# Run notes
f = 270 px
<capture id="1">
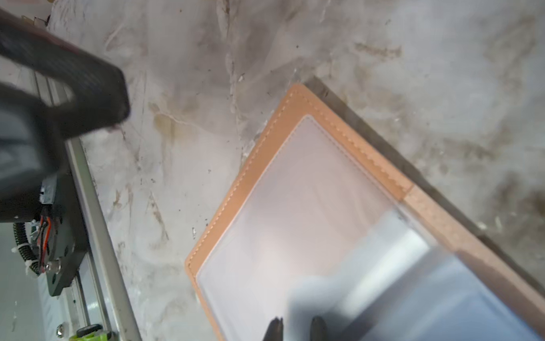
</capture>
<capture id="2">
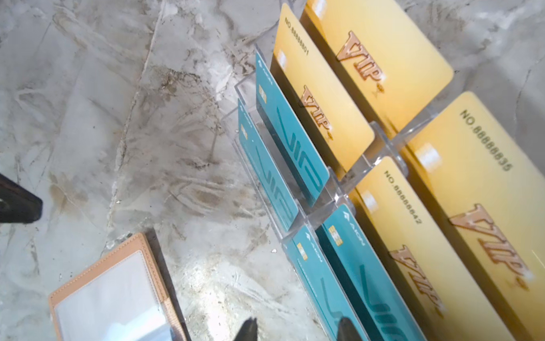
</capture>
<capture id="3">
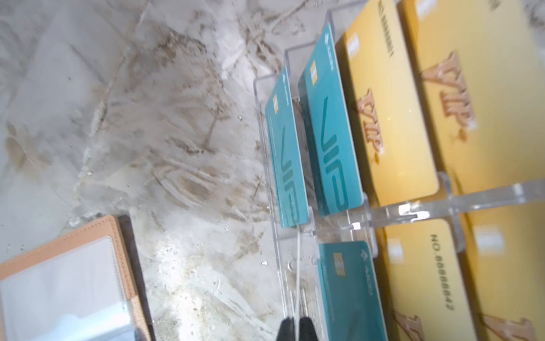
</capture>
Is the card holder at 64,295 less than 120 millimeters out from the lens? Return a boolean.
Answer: False
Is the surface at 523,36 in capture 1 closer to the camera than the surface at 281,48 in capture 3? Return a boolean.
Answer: True
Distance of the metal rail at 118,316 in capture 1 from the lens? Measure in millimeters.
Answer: 197 millimeters
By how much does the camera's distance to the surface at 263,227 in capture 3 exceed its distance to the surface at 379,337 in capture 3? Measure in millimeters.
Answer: 87 millimeters
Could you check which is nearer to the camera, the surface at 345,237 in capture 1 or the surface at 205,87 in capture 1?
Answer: The surface at 345,237 in capture 1
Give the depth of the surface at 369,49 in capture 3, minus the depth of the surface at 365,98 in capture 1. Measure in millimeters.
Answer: 25 millimeters
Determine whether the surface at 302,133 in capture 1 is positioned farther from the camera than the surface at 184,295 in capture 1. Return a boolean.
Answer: False
